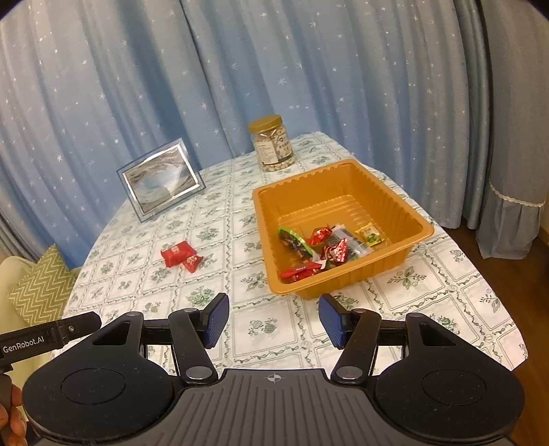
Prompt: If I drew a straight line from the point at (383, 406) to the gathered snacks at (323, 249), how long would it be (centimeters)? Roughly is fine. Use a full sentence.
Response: The distance separating the point at (383, 406) and the gathered snacks at (323, 249) is roughly 35 cm.

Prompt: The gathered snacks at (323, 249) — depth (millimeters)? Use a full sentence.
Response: The depth of the gathered snacks at (323, 249) is 389 mm.

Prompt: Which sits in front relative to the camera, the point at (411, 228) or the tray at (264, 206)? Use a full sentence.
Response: Depth-wise, of the point at (411, 228) and the tray at (264, 206), the nearer is the point at (411, 228).

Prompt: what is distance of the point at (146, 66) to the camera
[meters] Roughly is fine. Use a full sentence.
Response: Seen from the camera, the point at (146, 66) lies at a depth of 0.71 m.

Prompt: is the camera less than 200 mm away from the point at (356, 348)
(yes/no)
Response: yes

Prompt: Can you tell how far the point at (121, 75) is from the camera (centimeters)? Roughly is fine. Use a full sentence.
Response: The estimated depth of the point at (121, 75) from the camera is 67 cm.

